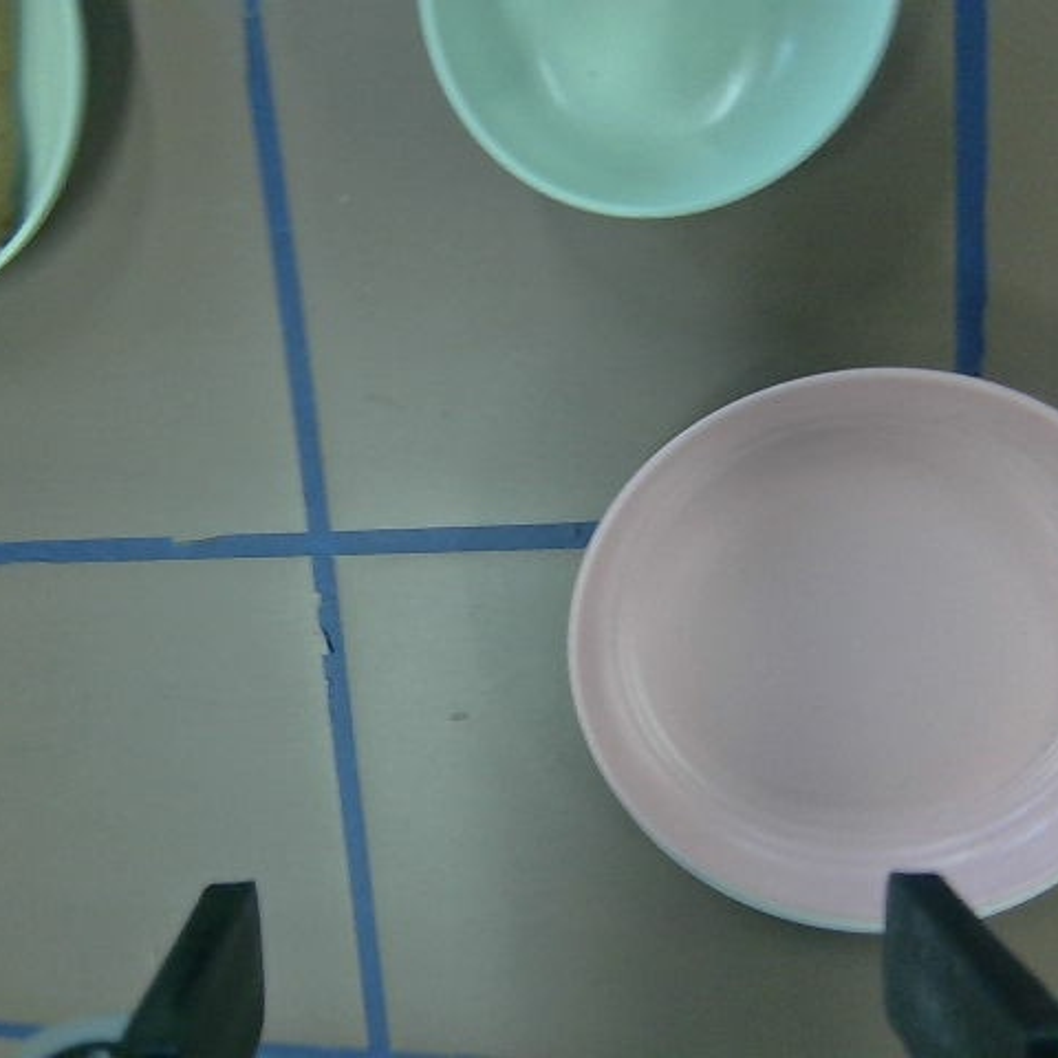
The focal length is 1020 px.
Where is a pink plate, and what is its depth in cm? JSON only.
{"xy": [880, 616], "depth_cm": 37.1}
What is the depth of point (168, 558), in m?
0.428
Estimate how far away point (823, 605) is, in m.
0.374
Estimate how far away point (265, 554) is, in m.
0.419
